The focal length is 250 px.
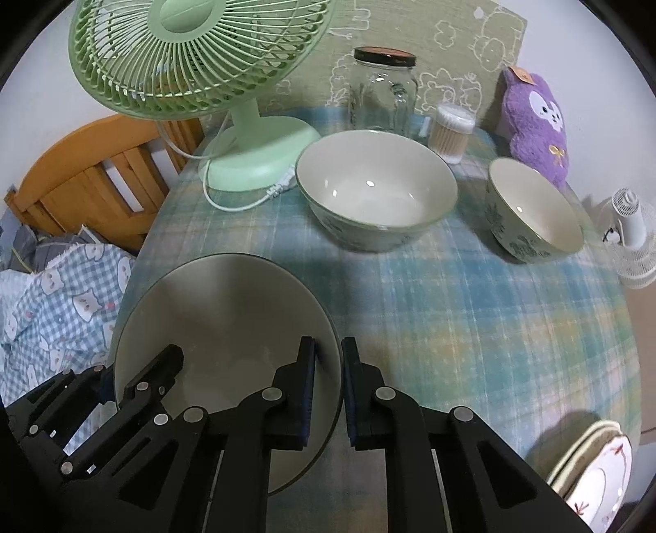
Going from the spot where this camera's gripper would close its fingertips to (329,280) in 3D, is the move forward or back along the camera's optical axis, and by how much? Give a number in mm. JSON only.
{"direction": "forward", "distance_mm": 78}

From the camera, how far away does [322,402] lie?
0.103 metres

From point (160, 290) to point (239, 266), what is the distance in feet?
0.171

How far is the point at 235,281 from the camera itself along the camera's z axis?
0.452 feet

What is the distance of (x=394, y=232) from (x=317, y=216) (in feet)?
0.184

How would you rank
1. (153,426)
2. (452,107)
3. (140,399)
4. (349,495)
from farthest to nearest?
(452,107), (349,495), (140,399), (153,426)

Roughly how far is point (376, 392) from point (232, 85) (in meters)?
0.218

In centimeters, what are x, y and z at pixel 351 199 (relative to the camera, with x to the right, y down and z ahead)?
(2.3, -7.2, 21.7)

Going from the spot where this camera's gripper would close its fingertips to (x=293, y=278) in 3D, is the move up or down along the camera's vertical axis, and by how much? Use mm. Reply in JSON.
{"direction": "up", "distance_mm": 38}

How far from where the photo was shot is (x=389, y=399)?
7.4 cm

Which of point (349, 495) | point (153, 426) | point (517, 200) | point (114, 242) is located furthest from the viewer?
point (114, 242)

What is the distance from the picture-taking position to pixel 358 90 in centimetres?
22.6

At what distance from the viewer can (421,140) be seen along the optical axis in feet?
1.029

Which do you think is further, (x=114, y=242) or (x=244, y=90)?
(x=114, y=242)

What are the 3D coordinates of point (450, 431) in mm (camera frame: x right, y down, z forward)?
(39, 47, 62)

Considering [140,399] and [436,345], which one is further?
[436,345]

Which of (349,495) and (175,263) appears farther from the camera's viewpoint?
(175,263)

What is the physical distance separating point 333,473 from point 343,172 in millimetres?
239

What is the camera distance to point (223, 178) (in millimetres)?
262

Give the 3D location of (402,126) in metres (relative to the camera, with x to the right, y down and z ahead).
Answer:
(0.092, -0.187, 0.253)

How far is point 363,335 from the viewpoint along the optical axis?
0.183m

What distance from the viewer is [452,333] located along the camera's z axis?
18.2 centimetres

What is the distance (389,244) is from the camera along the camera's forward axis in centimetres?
17.4

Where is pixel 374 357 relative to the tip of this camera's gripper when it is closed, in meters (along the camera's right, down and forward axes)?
(0.034, 0.019, 0.046)

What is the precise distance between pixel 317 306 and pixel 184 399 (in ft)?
0.348

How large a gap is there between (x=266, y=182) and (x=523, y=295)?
11.69 inches

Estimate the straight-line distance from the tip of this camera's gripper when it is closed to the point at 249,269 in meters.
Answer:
0.060
